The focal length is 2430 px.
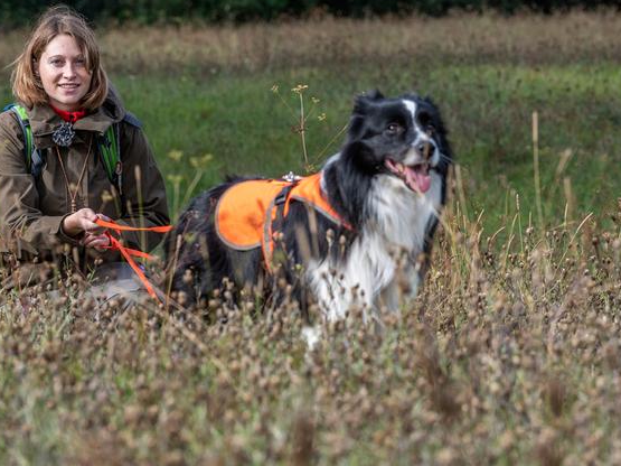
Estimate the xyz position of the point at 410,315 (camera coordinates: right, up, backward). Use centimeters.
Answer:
(29, -24, -698)

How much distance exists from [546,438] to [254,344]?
2.26m

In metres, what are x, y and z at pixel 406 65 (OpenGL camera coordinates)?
(1.10, 1.91, -27.69)

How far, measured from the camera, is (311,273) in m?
8.73

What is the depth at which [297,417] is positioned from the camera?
208 inches

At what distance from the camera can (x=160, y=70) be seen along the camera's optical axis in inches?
1133

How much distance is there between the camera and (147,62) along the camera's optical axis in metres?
30.0

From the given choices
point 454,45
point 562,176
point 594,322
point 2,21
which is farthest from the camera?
point 2,21

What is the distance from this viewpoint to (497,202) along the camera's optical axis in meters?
14.8

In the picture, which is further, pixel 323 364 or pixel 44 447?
pixel 323 364

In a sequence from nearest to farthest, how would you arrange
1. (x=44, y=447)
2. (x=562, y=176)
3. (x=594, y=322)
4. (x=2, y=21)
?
(x=44, y=447) < (x=594, y=322) < (x=562, y=176) < (x=2, y=21)

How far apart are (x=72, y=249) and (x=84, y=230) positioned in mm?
384

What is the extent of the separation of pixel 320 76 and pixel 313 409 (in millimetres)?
19925

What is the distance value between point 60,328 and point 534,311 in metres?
1.53

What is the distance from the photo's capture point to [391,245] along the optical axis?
827 cm

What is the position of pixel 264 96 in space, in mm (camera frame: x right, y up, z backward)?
(-455, 1349, -24109)

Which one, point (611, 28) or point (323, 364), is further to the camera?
point (611, 28)

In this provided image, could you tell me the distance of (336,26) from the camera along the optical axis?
3740 cm

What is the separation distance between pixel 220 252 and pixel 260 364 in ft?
10.2

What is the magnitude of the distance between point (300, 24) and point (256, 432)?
1325 inches

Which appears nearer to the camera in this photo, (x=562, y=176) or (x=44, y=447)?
(x=44, y=447)

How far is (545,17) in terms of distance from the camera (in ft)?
144

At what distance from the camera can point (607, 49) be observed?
3241 centimetres
